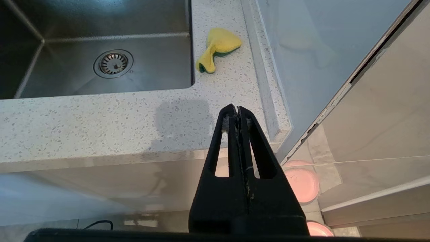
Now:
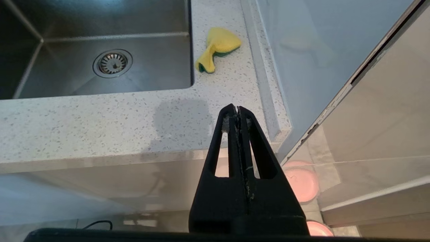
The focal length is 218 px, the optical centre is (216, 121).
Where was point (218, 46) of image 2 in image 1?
[218, 46]
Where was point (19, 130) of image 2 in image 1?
[20, 130]
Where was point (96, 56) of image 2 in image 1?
[97, 56]
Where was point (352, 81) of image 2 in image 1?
[351, 81]
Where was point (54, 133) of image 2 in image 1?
[55, 133]
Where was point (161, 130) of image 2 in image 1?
[161, 130]
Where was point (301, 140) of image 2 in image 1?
[301, 140]
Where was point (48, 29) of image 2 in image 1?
[49, 30]
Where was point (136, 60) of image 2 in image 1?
[137, 60]
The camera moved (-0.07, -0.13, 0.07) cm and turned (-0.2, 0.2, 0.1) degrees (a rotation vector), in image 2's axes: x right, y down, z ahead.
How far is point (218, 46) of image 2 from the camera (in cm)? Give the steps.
Match in image 1: (218, 46)
Lens distortion: small
Corrected for the turn = (218, 46) rotated by (0.2, -0.2, -0.1) degrees = (217, 45)
Disparity in x = 217 - 218 = -1 px, too small to triangulate
Depth by eye ~ 36.3 cm
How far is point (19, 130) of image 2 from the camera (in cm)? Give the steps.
Match in image 1: (20, 130)
Lens distortion: small
Corrected for the turn = (20, 130) rotated by (0.2, -0.2, -0.1) degrees = (19, 130)
Disparity in x = 19 - 19 = 0 px, too small to triangulate
Depth by eye ~ 29.8 cm
